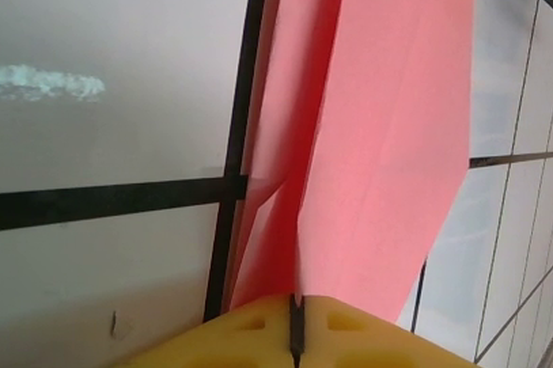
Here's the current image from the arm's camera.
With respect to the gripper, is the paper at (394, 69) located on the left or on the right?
right
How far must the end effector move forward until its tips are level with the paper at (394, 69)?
45mm
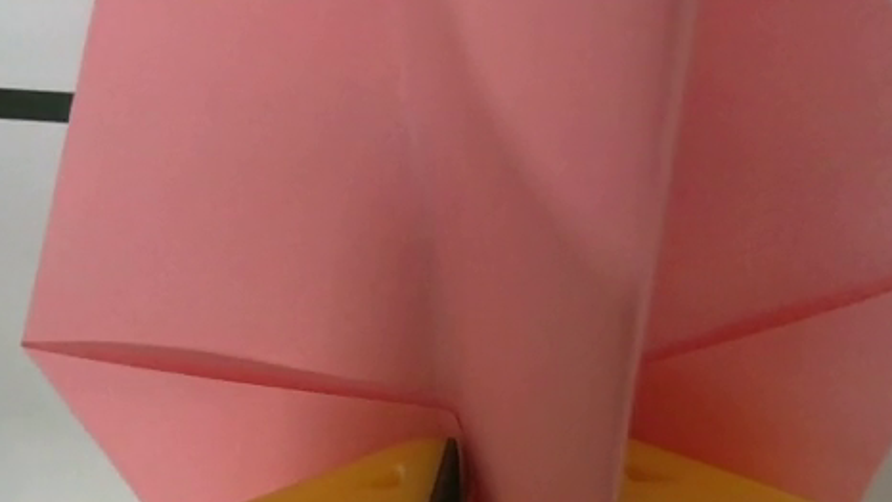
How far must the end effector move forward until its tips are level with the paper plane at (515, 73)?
18mm
